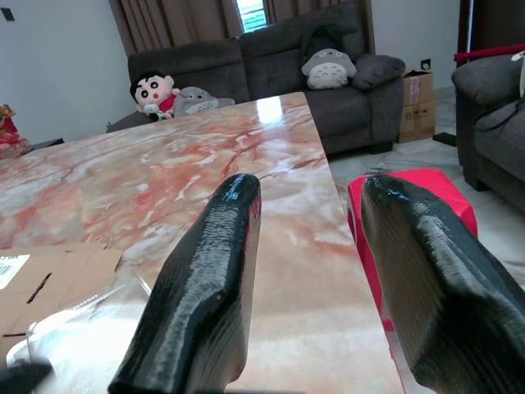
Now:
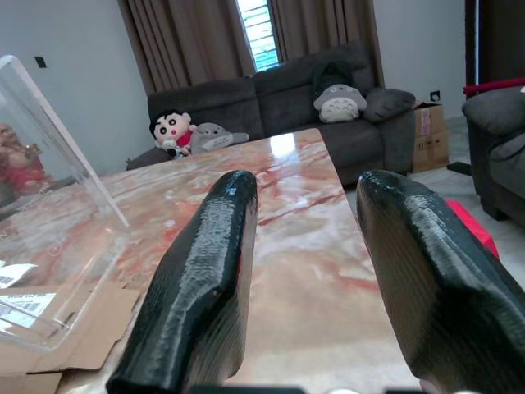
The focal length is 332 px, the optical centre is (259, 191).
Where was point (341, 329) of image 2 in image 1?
[312, 295]
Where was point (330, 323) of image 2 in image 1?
[302, 289]
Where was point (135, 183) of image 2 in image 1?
[111, 146]
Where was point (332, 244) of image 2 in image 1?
[309, 208]
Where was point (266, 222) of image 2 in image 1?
hidden
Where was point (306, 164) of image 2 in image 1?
[288, 128]
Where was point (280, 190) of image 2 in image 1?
[260, 153]
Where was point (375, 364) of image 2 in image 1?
[344, 330]
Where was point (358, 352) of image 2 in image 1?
[328, 318]
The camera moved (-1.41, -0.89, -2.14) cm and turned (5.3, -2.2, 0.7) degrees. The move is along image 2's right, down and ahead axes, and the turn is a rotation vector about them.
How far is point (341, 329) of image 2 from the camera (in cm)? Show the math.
In image 1: (312, 295)
Lens distortion: small
Without the rotation = (312, 295) rotated by (-5.3, 2.2, -0.7) degrees = (329, 330)
Disparity in x = 329 − 341 = -12 px
Pixels from centre = 329 − 259 = 70 px
Depth = (focal length × move right − pixels from centre × move ahead) / disparity = (332 × (-1.41) − 70 × (-2.14)) / (-12) = (-468.12 − (-149.8)) / (-12) = -318.32 / (-12) = 26.5 cm
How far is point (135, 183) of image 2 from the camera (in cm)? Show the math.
In image 1: (111, 146)
Lens distortion: small
Without the rotation = (111, 146) rotated by (-5.3, 2.2, -0.7) degrees = (127, 179)
Disparity in x = 127 − 135 = -8 px, too small to triangulate
Estimated depth ≈ 85.8 cm
